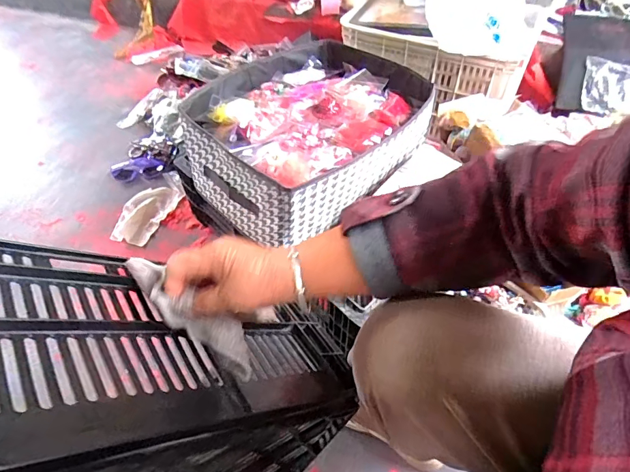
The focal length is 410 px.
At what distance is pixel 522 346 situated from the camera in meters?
0.327

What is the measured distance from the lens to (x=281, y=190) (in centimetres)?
61.3

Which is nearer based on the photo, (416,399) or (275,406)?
(416,399)

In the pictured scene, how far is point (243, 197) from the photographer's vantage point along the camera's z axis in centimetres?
71.8

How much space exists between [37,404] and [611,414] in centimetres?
32.1

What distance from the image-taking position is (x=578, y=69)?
4.148ft

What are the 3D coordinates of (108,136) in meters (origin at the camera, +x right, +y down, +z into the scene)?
(-0.675, -0.325, 1.348)

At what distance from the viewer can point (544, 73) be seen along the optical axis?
1306mm

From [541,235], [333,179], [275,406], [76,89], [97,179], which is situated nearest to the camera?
[541,235]

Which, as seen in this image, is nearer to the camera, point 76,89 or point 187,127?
point 187,127

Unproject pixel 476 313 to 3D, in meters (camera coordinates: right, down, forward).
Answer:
(0.133, 0.064, 0.341)

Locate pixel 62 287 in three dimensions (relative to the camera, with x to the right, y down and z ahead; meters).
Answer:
(-0.211, 0.043, 0.344)

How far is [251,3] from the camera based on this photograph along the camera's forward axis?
1630mm

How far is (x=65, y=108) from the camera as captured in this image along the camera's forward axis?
4.889ft

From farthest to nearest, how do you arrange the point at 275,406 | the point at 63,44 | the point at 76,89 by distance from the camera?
1. the point at 63,44
2. the point at 76,89
3. the point at 275,406

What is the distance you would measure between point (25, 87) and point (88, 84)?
0.824ft

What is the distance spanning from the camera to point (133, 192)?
3.812 feet

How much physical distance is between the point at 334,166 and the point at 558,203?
1.440ft

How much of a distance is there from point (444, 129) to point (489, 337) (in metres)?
0.716

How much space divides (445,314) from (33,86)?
190.7 cm

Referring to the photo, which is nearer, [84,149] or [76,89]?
[84,149]

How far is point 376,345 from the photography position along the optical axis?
34.8cm

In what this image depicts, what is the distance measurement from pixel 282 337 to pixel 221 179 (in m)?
0.360
